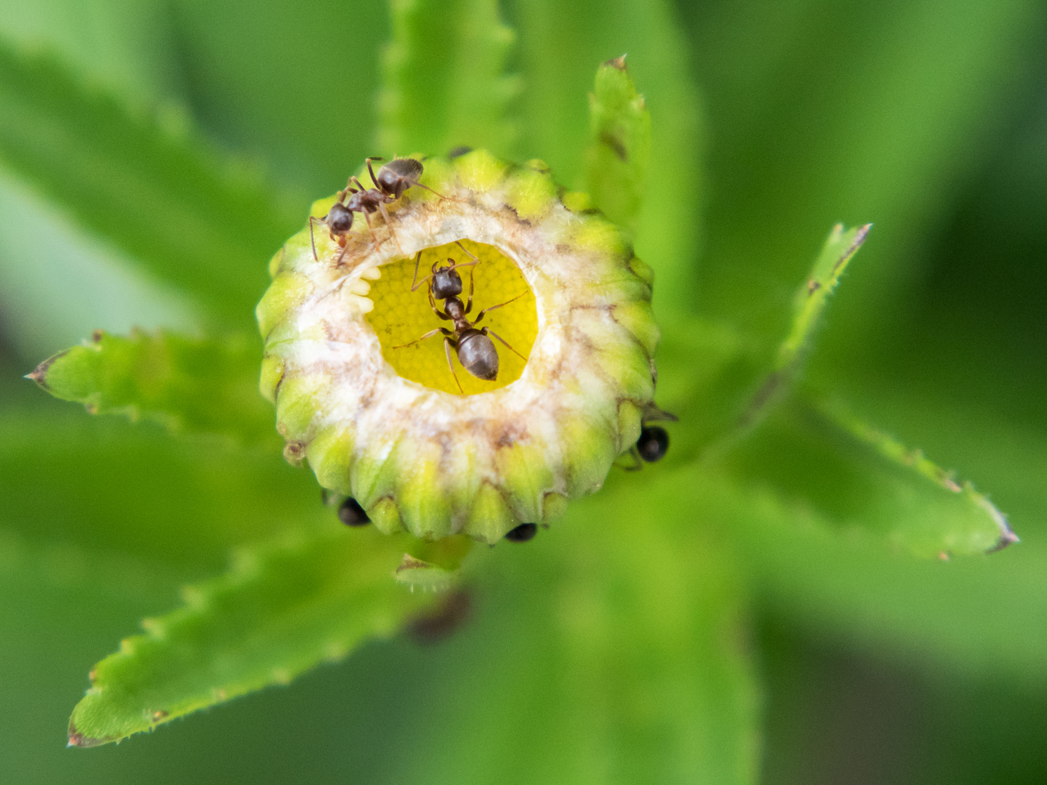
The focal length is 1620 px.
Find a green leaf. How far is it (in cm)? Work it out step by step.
Position in the image: (249, 631)
Edges: (69, 722), (402, 553)
Span in pixels = √((402 − 69)² + (722 − 553)²) = 373 px
Physical span ≈ 1.4 cm
Distance from the camera = focal length × physical span ÷ span in pixels = 1620 × 1.4 ÷ 373 = 6.1 cm
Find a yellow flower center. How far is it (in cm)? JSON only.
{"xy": [421, 317], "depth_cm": 5.3}
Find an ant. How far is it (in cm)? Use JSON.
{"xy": [464, 328], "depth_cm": 5.3}
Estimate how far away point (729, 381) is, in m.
0.061
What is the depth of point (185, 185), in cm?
7.1
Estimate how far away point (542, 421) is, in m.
0.050
